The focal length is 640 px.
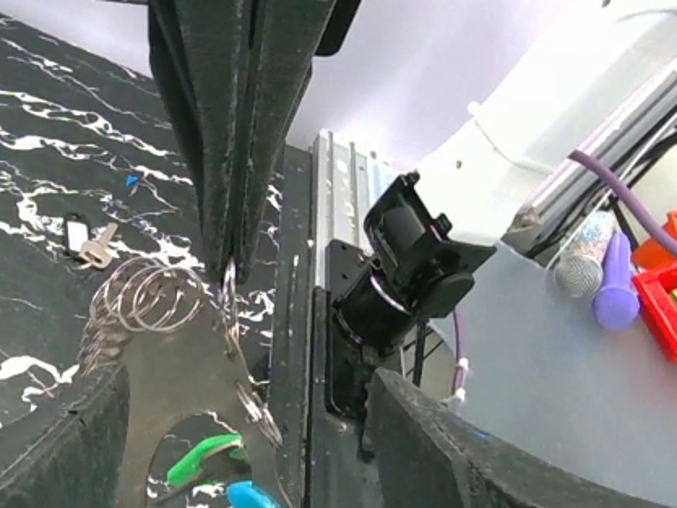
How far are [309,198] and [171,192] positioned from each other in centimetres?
16.4

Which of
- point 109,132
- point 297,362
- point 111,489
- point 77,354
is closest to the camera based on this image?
point 111,489

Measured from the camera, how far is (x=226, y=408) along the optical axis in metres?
0.19

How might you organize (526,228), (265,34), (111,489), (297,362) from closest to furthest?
(111,489), (265,34), (297,362), (526,228)

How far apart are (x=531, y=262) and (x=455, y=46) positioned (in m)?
0.28

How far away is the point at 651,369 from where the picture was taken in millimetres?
783

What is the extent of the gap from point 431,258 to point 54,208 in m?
0.29

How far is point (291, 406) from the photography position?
1.540ft

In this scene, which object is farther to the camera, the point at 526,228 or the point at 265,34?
the point at 526,228

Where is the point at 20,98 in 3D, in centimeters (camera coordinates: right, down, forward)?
(-28.1, -13.9, 54.2)

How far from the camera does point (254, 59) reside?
150mm

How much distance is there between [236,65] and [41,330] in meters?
0.32

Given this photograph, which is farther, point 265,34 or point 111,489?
point 265,34

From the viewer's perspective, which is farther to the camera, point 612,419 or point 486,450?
point 612,419

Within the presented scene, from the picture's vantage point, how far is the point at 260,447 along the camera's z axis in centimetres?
18.3

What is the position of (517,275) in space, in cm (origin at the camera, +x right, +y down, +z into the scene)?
(20.6, 2.6, 77.6)

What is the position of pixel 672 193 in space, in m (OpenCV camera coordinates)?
(1.280, -0.225, 2.647)

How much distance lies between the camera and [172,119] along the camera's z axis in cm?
19.0

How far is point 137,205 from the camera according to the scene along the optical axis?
1.729 feet

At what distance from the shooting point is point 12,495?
0.07m

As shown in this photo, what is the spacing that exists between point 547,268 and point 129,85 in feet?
1.76

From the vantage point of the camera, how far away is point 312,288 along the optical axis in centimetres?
57.2

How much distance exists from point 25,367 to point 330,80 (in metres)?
0.48
